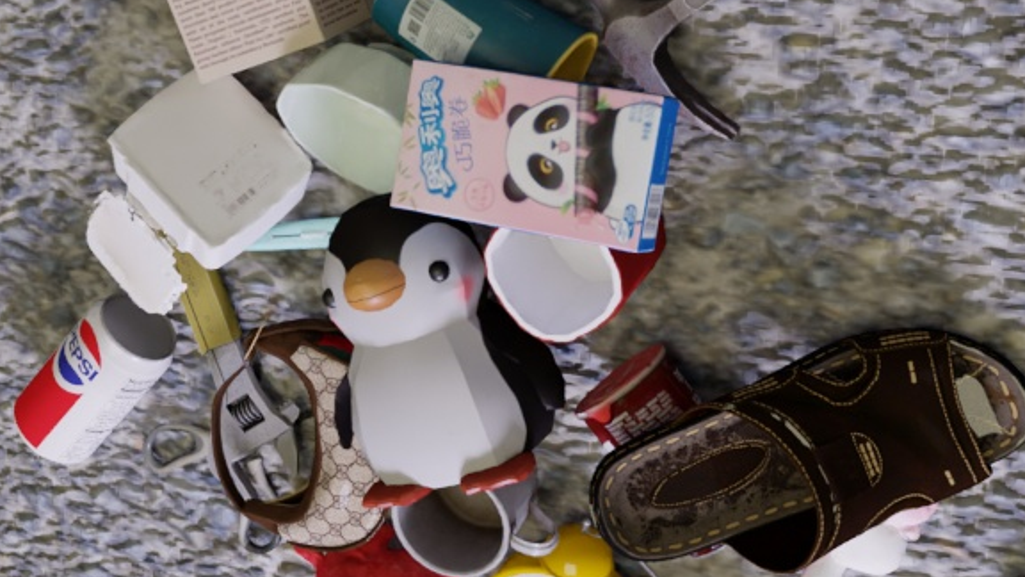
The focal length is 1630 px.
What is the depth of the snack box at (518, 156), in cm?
91.9
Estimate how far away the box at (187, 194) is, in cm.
109.6
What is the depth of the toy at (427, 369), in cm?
103.1
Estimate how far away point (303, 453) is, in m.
1.103
